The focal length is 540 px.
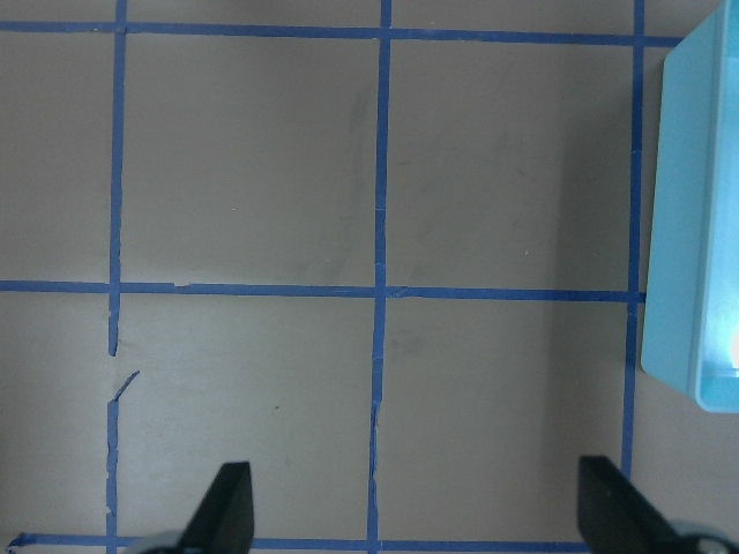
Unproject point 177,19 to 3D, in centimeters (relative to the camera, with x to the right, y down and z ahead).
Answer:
(-17.9, -23.8, 49.4)

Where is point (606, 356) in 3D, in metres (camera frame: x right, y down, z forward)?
(0.222, 0.075, 0.508)

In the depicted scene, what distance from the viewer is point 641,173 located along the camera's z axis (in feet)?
1.654

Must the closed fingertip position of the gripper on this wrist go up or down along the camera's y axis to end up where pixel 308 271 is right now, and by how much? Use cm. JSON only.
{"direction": "up", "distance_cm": 6.3}

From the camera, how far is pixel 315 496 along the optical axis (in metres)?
0.508

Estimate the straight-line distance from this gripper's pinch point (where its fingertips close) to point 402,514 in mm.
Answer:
388

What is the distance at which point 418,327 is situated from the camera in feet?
1.657

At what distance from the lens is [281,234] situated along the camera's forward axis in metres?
0.501

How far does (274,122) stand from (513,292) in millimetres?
273

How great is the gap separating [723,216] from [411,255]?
0.969 feet

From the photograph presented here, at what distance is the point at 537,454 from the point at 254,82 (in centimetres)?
43.8

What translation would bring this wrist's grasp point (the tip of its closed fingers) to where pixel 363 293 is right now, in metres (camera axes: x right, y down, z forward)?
(-0.020, -0.042, 0.343)

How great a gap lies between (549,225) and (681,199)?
110 mm

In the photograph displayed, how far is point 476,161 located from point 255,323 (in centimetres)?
25.6

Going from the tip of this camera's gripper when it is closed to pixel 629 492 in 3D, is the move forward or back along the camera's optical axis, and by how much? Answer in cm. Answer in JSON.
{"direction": "back", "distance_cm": 3.7}

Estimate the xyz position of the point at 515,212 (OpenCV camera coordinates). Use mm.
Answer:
(134, -60, 503)

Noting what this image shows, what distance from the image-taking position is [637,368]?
0.509 meters

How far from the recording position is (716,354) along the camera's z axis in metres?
0.507

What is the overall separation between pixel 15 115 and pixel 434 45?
1.292 feet

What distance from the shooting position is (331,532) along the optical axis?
509mm

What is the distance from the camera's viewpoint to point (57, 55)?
0.493m

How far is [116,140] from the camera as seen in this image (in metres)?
0.496
